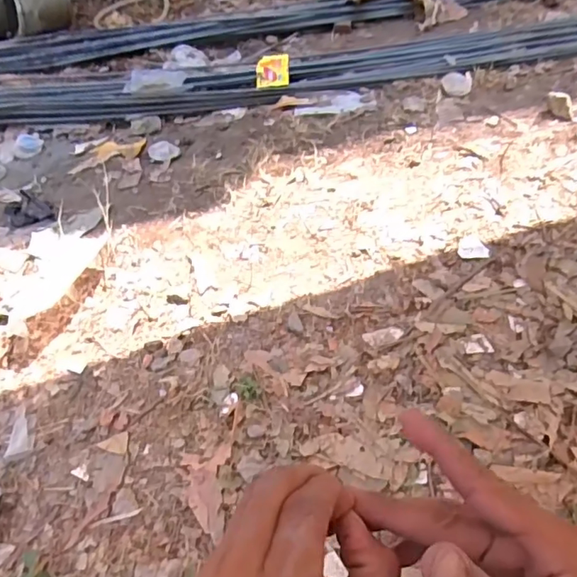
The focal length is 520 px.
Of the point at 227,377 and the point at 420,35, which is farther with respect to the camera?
the point at 420,35

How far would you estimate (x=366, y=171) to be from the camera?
131.2 cm

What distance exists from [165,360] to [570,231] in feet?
2.966

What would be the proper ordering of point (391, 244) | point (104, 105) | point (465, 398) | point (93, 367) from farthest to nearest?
point (104, 105) > point (391, 244) > point (93, 367) > point (465, 398)

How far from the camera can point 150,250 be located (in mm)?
1200

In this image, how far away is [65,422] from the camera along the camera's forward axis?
930 millimetres

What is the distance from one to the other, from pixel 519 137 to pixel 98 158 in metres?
1.147

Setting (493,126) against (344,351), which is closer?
(344,351)

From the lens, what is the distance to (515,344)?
0.970 metres

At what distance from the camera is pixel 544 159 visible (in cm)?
129.3

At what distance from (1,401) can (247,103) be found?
1045 mm

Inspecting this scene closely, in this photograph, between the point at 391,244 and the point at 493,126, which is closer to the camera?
the point at 391,244

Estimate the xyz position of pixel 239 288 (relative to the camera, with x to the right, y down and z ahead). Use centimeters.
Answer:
(-10.2, 0.1, 110.0)

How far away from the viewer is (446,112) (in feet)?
4.738

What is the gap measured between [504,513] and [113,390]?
85.1 centimetres

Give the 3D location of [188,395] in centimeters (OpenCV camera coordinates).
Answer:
(-18.1, 19.5, 94.7)

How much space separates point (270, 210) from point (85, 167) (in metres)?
0.575

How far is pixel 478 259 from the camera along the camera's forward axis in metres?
1.114

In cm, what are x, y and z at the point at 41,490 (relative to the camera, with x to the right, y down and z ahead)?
(-40.3, 33.0, 85.3)

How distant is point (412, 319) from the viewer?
1024 mm

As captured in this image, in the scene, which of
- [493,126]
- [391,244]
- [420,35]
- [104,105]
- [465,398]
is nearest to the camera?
[465,398]

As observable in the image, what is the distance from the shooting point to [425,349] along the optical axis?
968 millimetres

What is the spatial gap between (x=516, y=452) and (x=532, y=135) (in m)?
0.889
